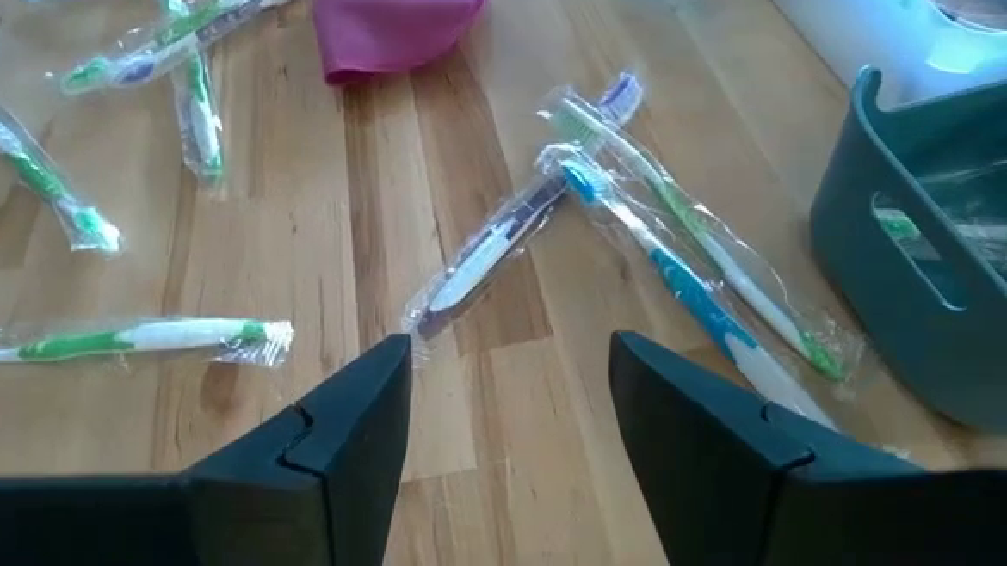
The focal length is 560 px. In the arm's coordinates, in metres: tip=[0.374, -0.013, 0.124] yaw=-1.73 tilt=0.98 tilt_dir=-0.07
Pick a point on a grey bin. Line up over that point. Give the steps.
Grey bin: at (928, 305)
Spot straight below the gripper: (538, 495)
Error right in the image ~ 0.139 m
Error up in the image ~ 0.049 m
Image right, in the arm's axes = (cos(yaw), sin(yaw)) = (cos(-1.73), sin(-1.73)) = (-0.159, -0.987)
Image up, in the arm's axes = (-sin(yaw), cos(yaw)) = (0.987, -0.159)
Move = error right * image right + error up * image up = 0.139 * (-0.159, -0.987) + 0.049 * (0.987, -0.159) = (0.026, -0.145) m
Target = tip + move = (0.374, -0.013) + (0.026, -0.145) = (0.400, -0.158) m
Length of the move = sqrt(0.026**2 + (-0.145)**2) = 0.147 m
Lined up before the move (within 0.02 m)? 0.147 >= 0.02, so no
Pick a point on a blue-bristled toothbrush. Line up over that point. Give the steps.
Blue-bristled toothbrush: at (577, 121)
Spot straight below the gripper: (538, 495)
Error right in the image ~ 0.033 m
Error up in the image ~ 0.181 m
Image right, in the arm's axes = (cos(yaw), sin(yaw)) = (cos(-1.73), sin(-1.73)) = (-0.159, -0.987)
Image up, in the arm's axes = (-sin(yaw), cos(yaw)) = (0.987, -0.159)
Move = error right * image right + error up * image up = 0.033 * (-0.159, -0.987) + 0.181 * (0.987, -0.159) = (0.173, -0.061) m
Target = tip + move = (0.374, -0.013) + (0.173, -0.061) = (0.547, -0.074) m
Length of the move = sqrt(0.173**2 + (-0.061)**2) = 0.183 m
Lined up before the move (within 0.02 m)? 0.183 >= 0.02, so no
